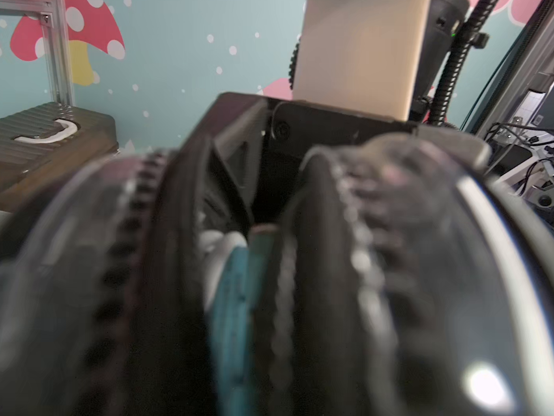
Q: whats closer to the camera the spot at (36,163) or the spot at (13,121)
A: The spot at (36,163) is nearer the lens.
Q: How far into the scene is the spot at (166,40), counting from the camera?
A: The depth is 23.2 in.
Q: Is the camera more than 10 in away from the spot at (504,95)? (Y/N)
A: Y
